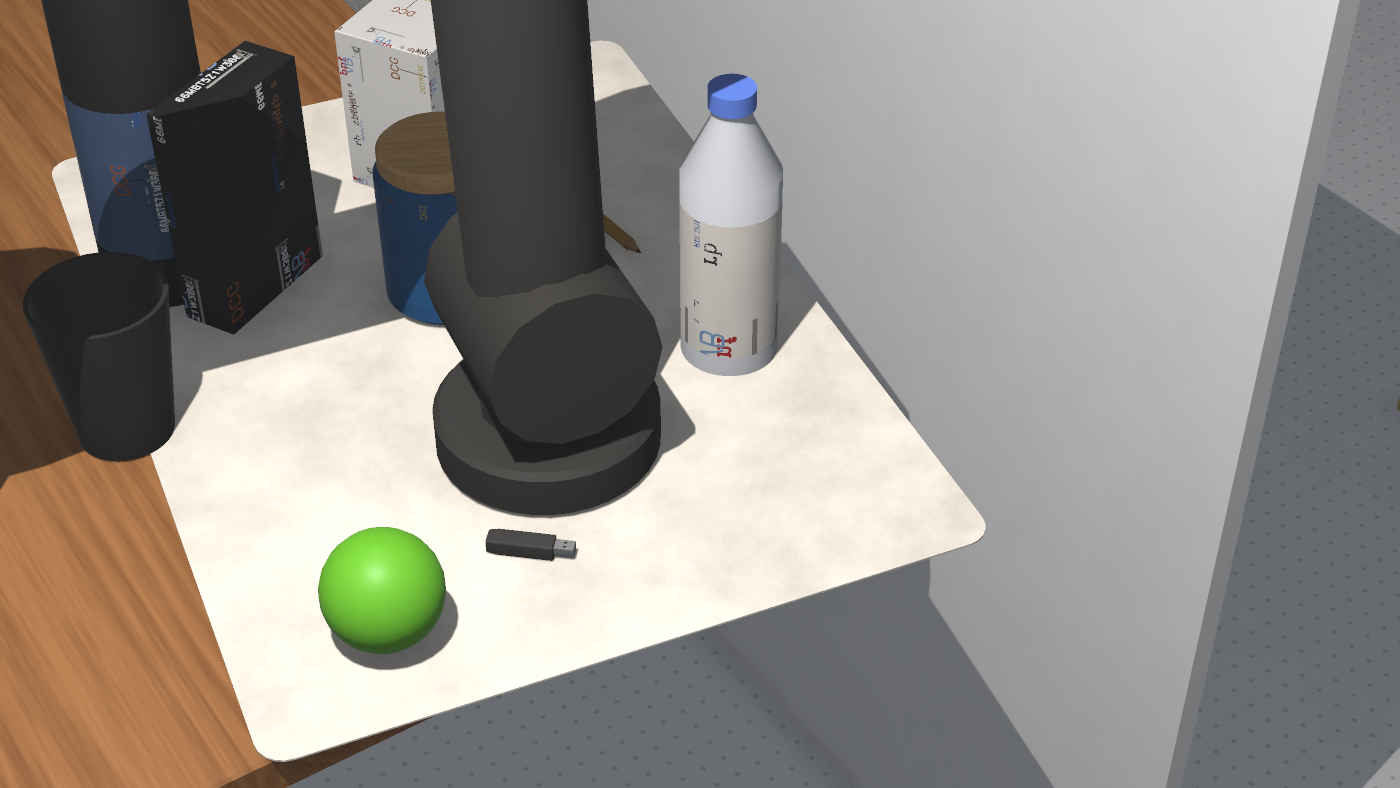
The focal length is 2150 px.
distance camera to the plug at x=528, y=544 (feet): 4
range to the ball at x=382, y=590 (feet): 4
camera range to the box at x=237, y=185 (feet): 5
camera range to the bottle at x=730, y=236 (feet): 4
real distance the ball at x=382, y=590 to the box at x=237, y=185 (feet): 1
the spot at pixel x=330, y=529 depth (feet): 4
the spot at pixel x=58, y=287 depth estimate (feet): 4
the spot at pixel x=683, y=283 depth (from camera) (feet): 4
